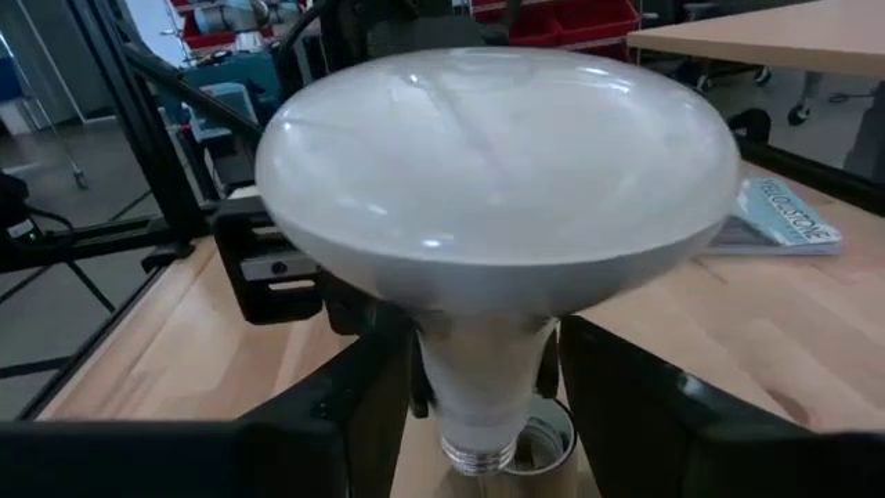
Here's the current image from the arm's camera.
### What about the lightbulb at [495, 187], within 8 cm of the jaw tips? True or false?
true

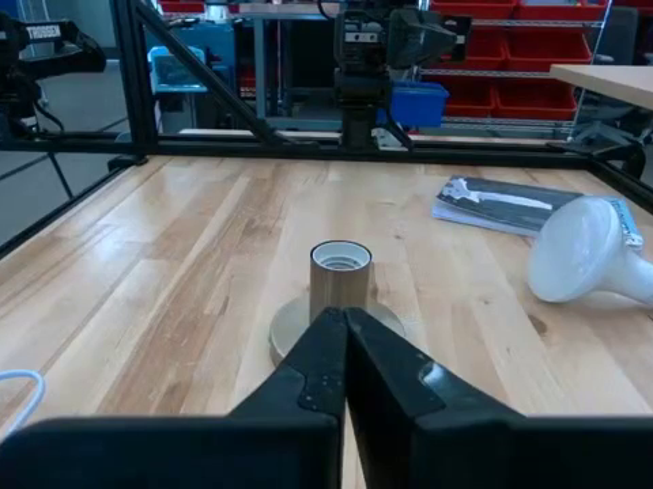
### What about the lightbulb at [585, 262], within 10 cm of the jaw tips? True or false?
false

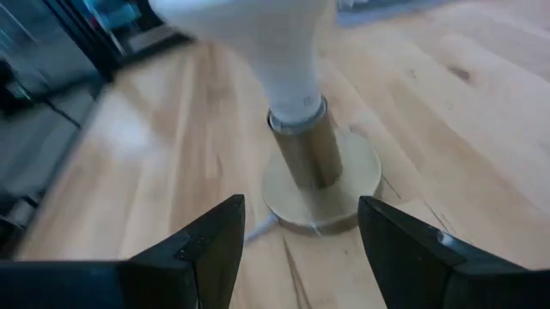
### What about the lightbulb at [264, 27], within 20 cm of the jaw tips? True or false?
true

